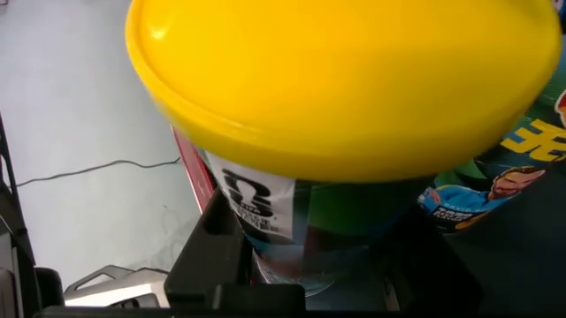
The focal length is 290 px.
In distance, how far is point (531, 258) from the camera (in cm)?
23.2

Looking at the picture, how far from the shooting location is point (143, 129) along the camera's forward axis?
56.18 inches

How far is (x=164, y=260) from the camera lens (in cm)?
112.5

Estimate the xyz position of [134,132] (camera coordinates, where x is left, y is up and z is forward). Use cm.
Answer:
(72.6, 13.1, 141.8)

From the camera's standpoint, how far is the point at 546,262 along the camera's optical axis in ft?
0.756

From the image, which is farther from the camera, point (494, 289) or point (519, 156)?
point (494, 289)

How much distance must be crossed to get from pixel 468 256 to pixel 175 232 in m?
1.139

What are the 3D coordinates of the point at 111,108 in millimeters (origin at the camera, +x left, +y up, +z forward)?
(867, 260, 1463)

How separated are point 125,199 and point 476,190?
137.2 centimetres

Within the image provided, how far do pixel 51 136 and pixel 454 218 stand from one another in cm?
171.3

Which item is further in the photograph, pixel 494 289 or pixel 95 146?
pixel 95 146

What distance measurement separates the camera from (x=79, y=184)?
1311 mm

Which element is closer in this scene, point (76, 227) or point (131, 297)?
point (131, 297)

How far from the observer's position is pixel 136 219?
48.38 inches

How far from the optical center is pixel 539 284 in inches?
8.73

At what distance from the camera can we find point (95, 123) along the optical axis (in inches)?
56.19

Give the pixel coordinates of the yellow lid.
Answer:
(345, 79)
